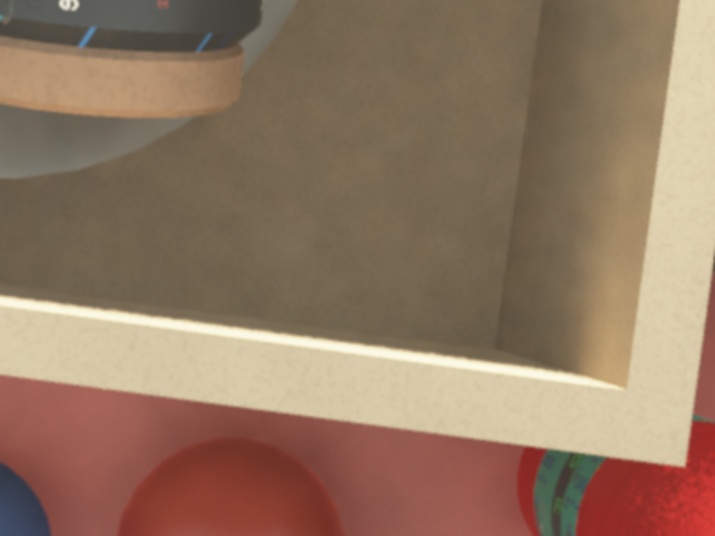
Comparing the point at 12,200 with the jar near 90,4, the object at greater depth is the point at 12,200.
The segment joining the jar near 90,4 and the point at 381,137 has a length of 0.19 m.
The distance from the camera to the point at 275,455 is 0.49 m.
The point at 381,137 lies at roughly 0.53 m from the camera.
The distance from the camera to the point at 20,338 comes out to 0.31 m.
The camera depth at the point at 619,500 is 0.39 m.
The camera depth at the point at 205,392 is 0.31 m.
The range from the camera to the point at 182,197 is 0.53 m.
